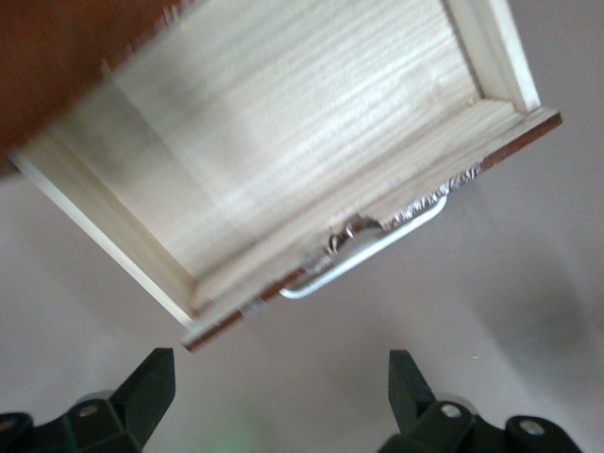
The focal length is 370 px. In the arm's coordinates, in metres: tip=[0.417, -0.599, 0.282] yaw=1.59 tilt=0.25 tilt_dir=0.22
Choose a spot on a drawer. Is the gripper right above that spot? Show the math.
Drawer: pixel (269, 123)
Where the gripper would land: (282, 247)
Gap right in the picture ≈ -0.007 m
Gap up in the picture ≈ 0.097 m
Picture right, in the arm's axes = (cos(yaw), sin(yaw)) = (cos(1.59), sin(1.59)) = (-0.019, 1.000)
Picture up, in the arm's axes = (-sin(yaw), cos(yaw)) = (-1.000, -0.019)
Move = gap right × picture right + gap up × picture up = -0.007 × (-0.019, 1.000) + 0.097 × (-1.000, -0.019) = (-0.097, -0.009) m
New position = tip + move = (0.417, -0.599) + (-0.097, -0.009) = (0.320, -0.608) m
Length of the move = √((-0.097)² + (-0.009)²) = 0.097 m
Lined up (within 0.02 m)? 0.097 ≥ 0.02, so no
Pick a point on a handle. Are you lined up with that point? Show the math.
Handle: pixel (380, 240)
Where the gripper would land: (282, 247)
Gap right in the picture ≈ 0.078 m
Gap up in the picture ≈ 0.008 m
Picture right, in the arm's axes = (cos(yaw), sin(yaw)) = (cos(1.59), sin(1.59)) = (-0.019, 1.000)
Picture up, in the arm's axes = (-sin(yaw), cos(yaw)) = (-1.000, -0.019)
Move = gap right × picture right + gap up × picture up = 0.078 × (-0.019, 1.000) + 0.008 × (-1.000, -0.019) = (-0.009, 0.078) m
New position = tip + move = (0.417, -0.599) + (-0.009, 0.078) = (0.408, -0.521) m
Length of the move = √((-0.009)² + 0.078²) = 0.079 m
Lined up (within 0.02 m)? 0.079 ≥ 0.02, so no
